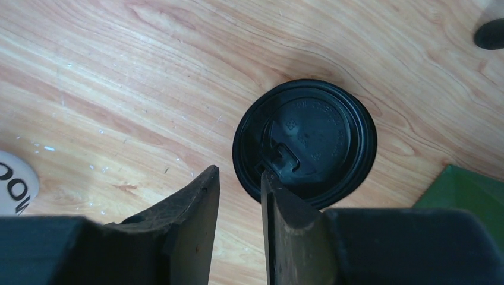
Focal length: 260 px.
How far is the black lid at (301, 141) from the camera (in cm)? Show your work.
Actual span ≈ 9.6 cm
Endpoints: (235, 133), (376, 151)
Span in the image = √((376 − 235)² + (151 − 133)²) = 142 px
Distance from the camera = focal length × actual span ÷ span in the image = 260 × 9.6 ÷ 142 = 17.6 cm
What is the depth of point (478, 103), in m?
0.203
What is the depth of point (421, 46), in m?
0.185
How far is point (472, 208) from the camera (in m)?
0.195
